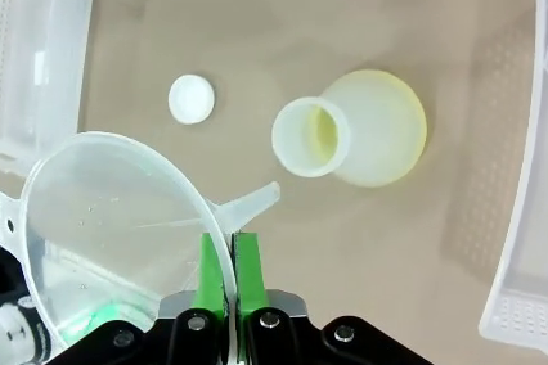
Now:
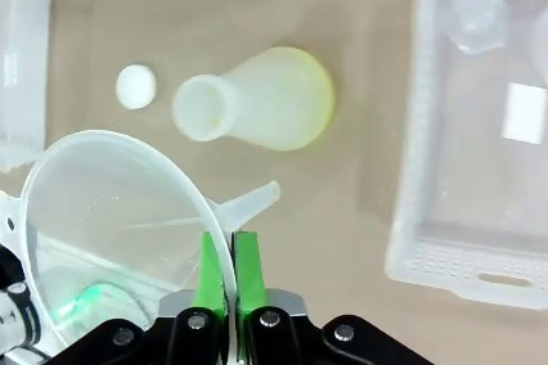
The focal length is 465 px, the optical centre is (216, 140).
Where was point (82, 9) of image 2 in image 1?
[132, 7]
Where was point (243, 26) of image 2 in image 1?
[325, 42]
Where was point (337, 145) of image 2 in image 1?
[423, 185]
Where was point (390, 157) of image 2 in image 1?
[480, 202]
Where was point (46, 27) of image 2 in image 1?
[87, 24]
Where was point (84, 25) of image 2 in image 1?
[132, 24]
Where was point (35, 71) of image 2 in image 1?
[71, 72]
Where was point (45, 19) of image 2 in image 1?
[86, 15]
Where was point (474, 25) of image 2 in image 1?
out of view
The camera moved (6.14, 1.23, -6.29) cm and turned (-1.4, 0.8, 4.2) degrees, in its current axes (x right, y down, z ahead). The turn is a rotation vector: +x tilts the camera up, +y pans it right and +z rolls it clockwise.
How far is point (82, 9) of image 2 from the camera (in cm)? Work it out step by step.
In image 1: (132, 7)
Lens distortion: too large to triangulate
Depth ≈ 61.2 cm
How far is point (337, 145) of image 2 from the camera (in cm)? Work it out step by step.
In image 1: (423, 185)
Lens distortion: too large to triangulate
Depth ≈ 45.5 cm
